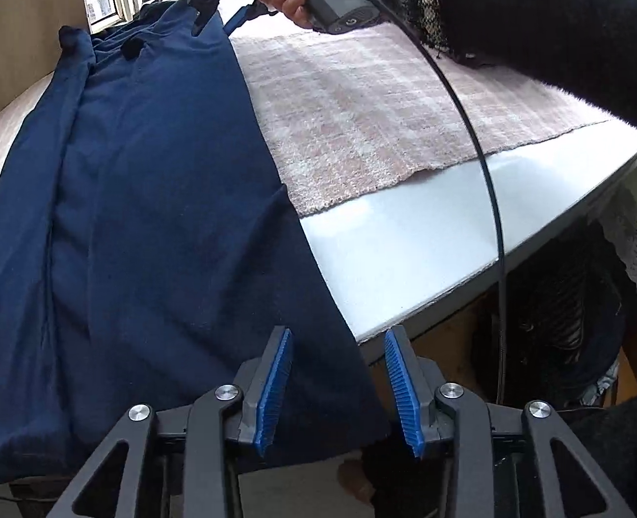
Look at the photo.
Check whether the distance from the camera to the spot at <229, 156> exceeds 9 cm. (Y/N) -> Y
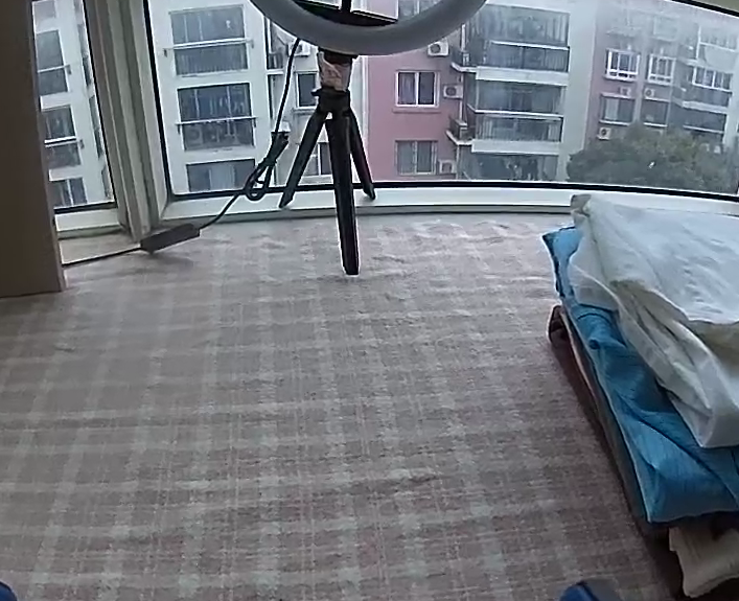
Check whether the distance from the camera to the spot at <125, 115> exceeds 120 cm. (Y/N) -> N
